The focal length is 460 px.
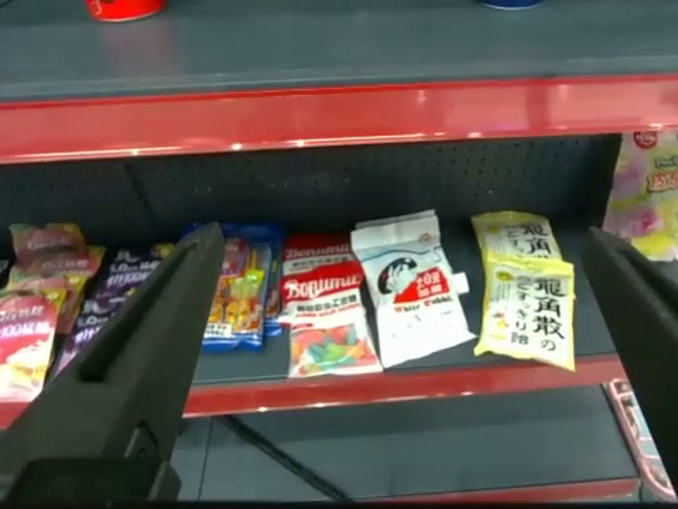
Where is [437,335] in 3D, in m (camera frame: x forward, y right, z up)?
(0.629, 0.136, -0.113)

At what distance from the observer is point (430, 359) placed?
0.620 metres

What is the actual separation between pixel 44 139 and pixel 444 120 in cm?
28.1

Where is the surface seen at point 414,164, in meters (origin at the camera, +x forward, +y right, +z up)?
(0.722, 0.120, 0.140)

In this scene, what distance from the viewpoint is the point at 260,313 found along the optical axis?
2.169ft

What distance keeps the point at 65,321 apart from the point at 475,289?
1.973 ft

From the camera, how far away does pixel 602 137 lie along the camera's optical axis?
2.273 feet

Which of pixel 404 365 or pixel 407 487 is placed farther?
pixel 407 487

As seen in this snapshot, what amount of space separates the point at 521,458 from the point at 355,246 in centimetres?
57.4

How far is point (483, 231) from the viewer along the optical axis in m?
0.763

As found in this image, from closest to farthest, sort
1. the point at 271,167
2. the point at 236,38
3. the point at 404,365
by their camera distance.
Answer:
the point at 236,38 < the point at 404,365 < the point at 271,167

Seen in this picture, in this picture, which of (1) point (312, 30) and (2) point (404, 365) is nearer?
(1) point (312, 30)

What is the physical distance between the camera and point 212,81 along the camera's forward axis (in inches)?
13.00

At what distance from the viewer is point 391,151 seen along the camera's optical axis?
2.309ft

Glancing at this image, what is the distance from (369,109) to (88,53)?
0.228 m

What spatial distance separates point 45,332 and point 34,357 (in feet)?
0.111

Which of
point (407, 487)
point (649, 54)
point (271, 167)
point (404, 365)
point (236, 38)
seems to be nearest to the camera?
point (649, 54)

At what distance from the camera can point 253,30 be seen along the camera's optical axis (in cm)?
39.7

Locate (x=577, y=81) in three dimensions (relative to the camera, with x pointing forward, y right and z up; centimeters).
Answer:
(31.5, 16.7, 12.1)

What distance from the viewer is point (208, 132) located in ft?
1.099

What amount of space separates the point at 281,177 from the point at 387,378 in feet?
1.132

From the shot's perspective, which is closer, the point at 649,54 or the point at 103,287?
the point at 649,54

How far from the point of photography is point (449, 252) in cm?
75.1
